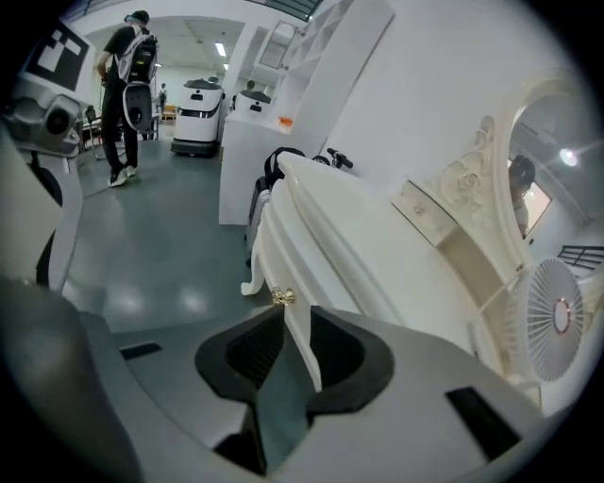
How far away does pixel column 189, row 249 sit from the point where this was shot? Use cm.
Pixel column 189, row 249 sits about 81.2 cm away.
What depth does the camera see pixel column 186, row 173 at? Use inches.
54.6 in.
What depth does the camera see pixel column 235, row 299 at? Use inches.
Approximately 28.4 in.
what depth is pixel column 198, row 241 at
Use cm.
Its depth is about 87.4 cm.
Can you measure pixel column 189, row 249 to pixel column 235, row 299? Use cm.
Best guess: 47.4 cm.
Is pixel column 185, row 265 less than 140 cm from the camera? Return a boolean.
true
